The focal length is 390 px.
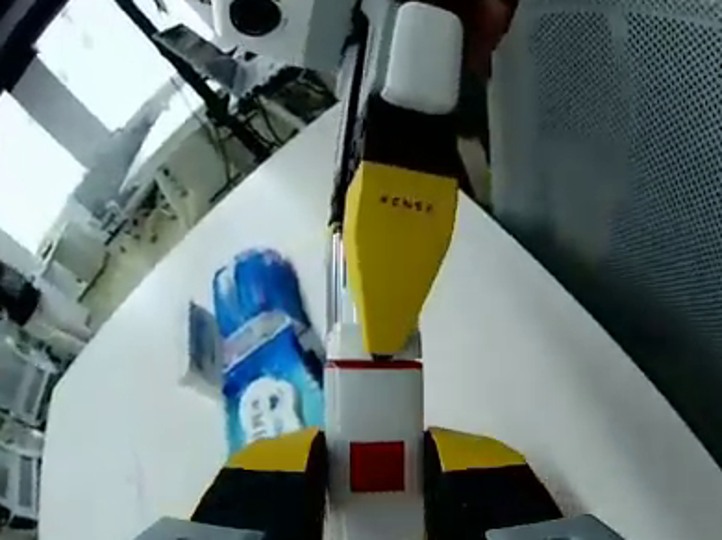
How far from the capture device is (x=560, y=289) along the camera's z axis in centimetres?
27.8

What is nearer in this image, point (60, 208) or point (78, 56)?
point (78, 56)

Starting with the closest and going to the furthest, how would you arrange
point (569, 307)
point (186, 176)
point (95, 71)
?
point (569, 307) < point (186, 176) < point (95, 71)

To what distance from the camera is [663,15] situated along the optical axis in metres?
0.124

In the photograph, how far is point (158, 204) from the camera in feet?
11.685

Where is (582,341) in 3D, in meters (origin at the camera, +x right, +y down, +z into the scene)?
(0.159, 0.053, 0.247)

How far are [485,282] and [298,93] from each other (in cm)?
226.4

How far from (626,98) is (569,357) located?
17.9 cm

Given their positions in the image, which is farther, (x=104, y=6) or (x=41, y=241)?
(x=41, y=241)

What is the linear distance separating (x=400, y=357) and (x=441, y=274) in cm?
25.4

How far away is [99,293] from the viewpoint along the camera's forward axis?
11.938ft

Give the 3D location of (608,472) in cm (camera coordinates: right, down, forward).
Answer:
(15.4, 13.0, 18.7)

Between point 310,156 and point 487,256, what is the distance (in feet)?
1.332

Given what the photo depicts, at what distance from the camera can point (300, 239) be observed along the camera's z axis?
0.513 m

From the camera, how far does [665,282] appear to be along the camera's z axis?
0.650 ft

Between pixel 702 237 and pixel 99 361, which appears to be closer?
pixel 702 237

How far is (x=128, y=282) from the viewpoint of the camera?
3166mm

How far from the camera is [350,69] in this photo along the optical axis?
0.146 m

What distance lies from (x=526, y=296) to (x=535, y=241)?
0.055 metres

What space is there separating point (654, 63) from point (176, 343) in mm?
649

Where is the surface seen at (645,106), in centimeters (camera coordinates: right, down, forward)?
(16.3, -9.3, 16.6)

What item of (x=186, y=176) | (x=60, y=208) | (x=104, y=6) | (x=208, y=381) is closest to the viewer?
(x=208, y=381)

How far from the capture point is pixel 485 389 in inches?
10.67
